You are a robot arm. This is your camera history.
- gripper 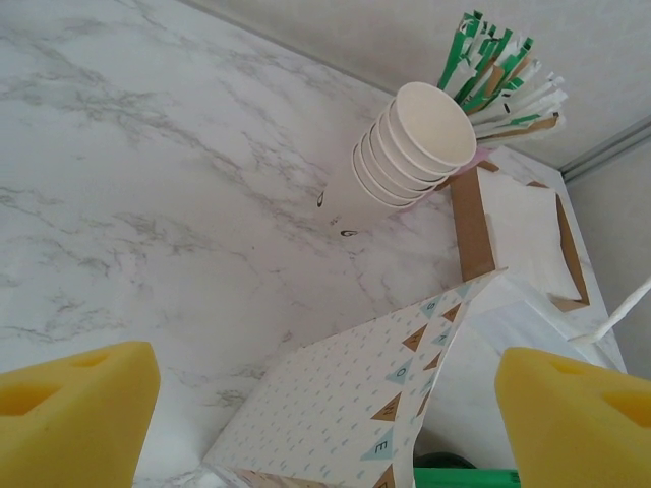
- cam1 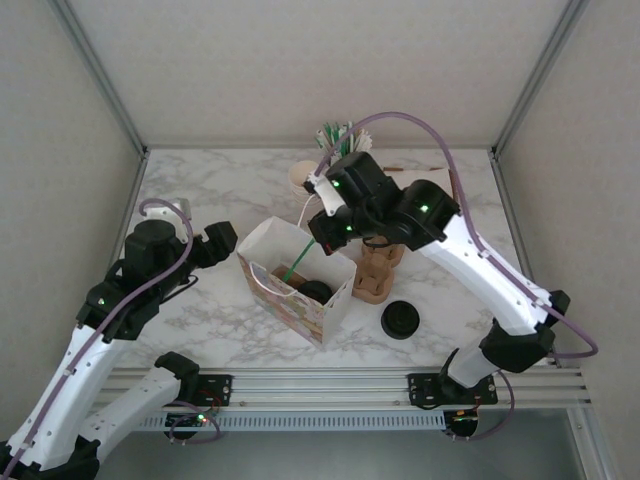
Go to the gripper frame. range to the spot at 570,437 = 6.7 cm
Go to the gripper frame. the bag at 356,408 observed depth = 19.0 cm
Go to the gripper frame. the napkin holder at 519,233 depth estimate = 61.2 cm
